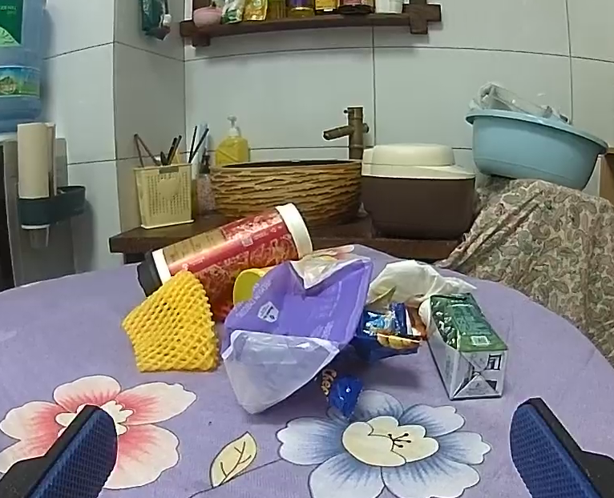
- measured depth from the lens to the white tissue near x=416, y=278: 46.5 centimetres
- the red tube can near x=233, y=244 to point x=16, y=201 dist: 73.9 centimetres
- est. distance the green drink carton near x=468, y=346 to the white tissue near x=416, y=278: 12.4 centimetres
